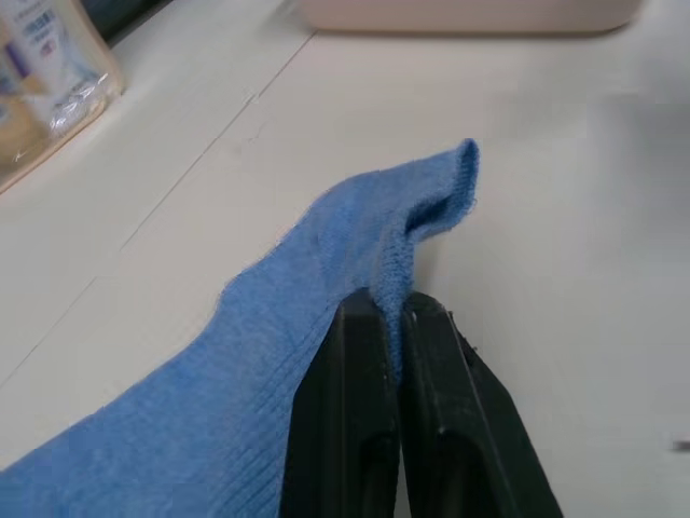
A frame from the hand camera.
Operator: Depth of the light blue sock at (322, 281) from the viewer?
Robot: Approx. 5.3 inches
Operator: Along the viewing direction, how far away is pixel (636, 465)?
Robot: Approx. 4.2 inches
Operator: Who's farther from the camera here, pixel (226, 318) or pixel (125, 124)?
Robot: Pixel (125, 124)
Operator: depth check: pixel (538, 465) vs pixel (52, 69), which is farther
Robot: Pixel (52, 69)
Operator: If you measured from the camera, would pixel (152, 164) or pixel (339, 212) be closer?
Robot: Pixel (339, 212)
